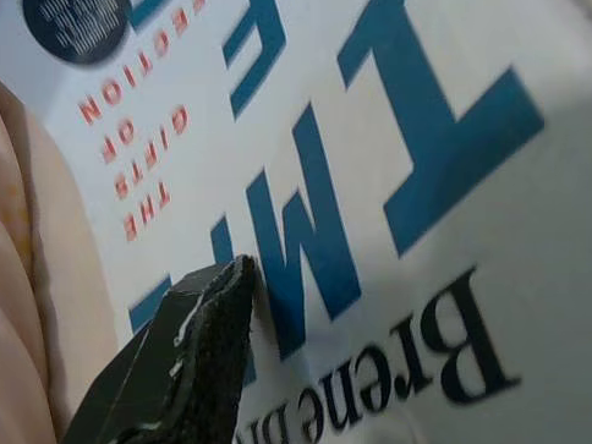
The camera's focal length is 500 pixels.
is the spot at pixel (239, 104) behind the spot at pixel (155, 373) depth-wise Yes
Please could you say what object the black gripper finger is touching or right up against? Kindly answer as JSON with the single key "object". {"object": "book"}
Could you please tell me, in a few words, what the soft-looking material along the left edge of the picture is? Peach-coloured fabric
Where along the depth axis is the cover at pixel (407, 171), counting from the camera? 8.1cm
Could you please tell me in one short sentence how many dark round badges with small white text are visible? There is one dark round badge.
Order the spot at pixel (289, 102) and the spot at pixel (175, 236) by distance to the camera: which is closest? The spot at pixel (289, 102)
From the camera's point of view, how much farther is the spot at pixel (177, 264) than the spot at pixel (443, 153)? 5.6cm
